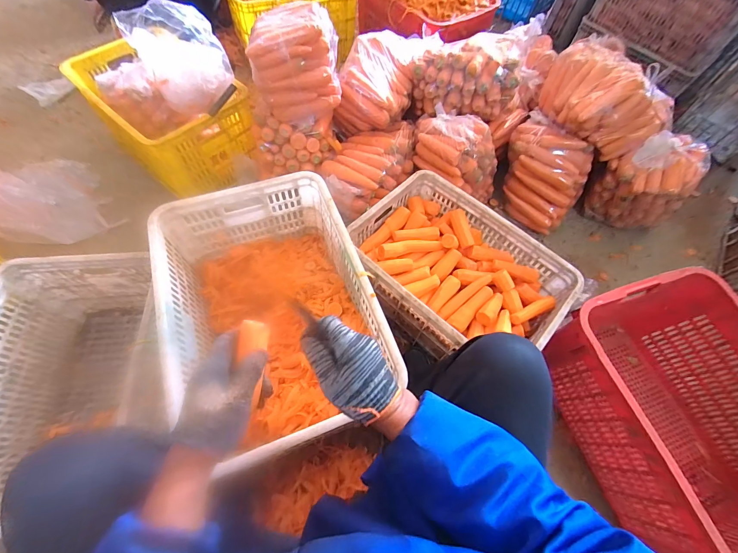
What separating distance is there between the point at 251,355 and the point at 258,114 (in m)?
1.005

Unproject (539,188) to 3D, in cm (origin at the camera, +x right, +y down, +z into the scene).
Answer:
(62.3, -32.3, 118.4)

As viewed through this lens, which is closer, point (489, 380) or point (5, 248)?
point (489, 380)

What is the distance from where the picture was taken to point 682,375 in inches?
39.67

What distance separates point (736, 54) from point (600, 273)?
62.39 inches

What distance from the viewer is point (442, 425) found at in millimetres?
371

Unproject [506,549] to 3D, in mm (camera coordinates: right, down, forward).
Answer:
(126, 251, 298)

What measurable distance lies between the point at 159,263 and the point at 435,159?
856 mm

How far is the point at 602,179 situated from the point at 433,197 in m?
0.711

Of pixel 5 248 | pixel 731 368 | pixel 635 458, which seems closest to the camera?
pixel 635 458

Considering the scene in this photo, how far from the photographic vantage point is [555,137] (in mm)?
1140

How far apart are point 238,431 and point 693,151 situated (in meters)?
1.582

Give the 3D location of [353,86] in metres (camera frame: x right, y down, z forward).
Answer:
(-0.050, -0.599, 1.022)

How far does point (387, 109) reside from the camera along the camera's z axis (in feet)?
3.449

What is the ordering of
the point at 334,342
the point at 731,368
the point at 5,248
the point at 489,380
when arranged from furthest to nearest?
1. the point at 5,248
2. the point at 731,368
3. the point at 489,380
4. the point at 334,342

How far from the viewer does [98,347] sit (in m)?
0.954

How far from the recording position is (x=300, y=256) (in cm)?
100.2

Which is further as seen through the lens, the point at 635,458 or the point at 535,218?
the point at 535,218

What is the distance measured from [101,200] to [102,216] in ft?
0.210

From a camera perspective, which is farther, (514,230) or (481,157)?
(481,157)

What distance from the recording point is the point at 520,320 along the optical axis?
80.1 cm

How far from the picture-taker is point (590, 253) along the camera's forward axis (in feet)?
4.216

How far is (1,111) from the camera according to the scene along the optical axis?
1.361m
